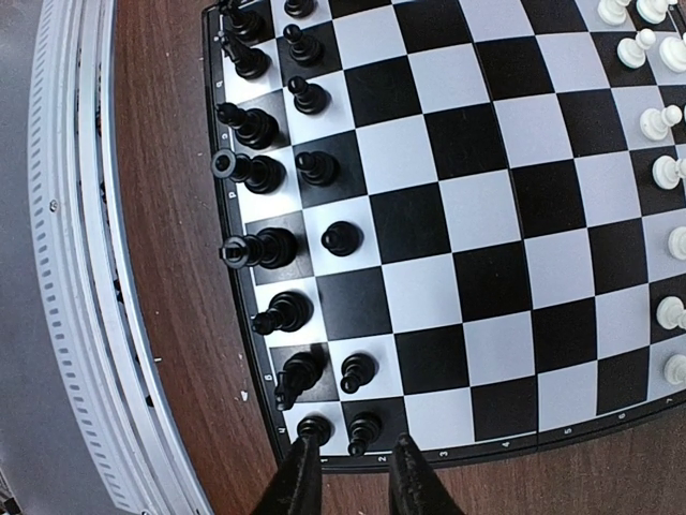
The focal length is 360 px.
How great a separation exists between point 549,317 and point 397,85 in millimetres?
126

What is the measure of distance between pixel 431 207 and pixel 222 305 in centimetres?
12.7

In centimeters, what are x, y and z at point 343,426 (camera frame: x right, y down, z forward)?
(-0.2, 8.6, 17.0)

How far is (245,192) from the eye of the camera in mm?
173

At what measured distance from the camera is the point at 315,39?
161mm

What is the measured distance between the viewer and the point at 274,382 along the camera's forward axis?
17.7 centimetres

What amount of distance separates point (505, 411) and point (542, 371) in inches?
1.02

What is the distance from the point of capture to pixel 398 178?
0.513 feet

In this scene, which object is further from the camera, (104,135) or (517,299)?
(104,135)

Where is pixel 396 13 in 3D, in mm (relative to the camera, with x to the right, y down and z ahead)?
(24, -119, 151)

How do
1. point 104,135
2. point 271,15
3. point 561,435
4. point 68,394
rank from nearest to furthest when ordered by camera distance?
point 561,435, point 271,15, point 104,135, point 68,394

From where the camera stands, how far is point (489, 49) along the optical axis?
0.143 m

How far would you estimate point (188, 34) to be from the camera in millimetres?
197

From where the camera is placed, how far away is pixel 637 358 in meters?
0.134

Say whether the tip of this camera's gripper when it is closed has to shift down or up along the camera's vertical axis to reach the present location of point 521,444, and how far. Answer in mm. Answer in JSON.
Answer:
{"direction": "down", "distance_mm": 40}

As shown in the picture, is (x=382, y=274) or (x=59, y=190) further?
(x=59, y=190)

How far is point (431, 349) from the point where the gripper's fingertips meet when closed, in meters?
0.076

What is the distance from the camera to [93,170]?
8.67 inches

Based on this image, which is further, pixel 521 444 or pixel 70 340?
pixel 70 340

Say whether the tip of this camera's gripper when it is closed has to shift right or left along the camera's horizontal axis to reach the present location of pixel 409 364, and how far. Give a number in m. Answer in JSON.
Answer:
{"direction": "right", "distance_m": 0.027}

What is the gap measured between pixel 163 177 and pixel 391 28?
15.9 centimetres

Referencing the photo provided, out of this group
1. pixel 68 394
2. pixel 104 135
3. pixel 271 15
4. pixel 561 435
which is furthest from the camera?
pixel 68 394

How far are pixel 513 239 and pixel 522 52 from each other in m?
0.090

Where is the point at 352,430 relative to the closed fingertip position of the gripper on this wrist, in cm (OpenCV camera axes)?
(0.0, 3.0, 6.9)

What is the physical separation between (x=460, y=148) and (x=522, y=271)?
6.0cm

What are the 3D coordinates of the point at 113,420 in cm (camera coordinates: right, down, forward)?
(-18.9, 13.3, 22.9)

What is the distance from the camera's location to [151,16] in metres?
0.205
